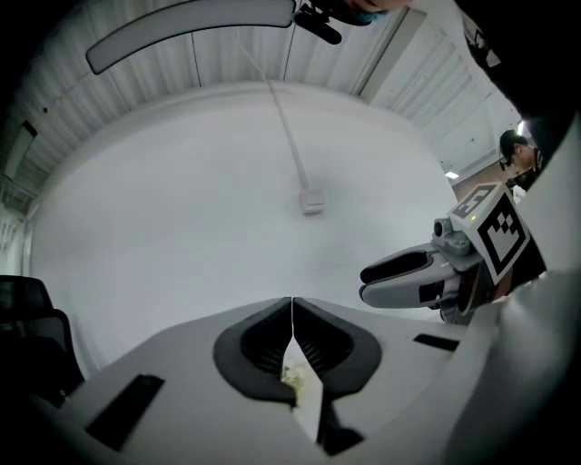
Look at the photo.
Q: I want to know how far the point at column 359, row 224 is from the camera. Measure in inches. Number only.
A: 21.8
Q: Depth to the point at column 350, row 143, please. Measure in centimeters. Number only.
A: 68.8
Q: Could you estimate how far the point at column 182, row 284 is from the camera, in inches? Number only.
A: 14.7
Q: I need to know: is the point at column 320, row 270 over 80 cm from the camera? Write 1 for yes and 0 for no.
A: 0
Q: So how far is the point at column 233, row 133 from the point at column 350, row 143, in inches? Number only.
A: 25.6
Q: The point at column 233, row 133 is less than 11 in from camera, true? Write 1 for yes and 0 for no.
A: 0
